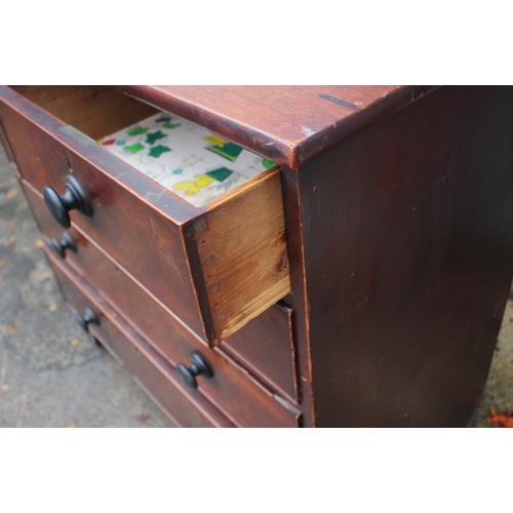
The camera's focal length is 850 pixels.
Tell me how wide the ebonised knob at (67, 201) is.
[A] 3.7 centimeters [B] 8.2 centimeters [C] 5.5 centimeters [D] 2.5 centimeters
C
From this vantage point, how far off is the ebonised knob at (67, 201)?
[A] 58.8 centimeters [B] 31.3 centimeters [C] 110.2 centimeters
C
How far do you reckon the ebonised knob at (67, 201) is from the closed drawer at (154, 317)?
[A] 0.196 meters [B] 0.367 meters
B
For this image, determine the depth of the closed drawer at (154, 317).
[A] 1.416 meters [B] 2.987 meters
A
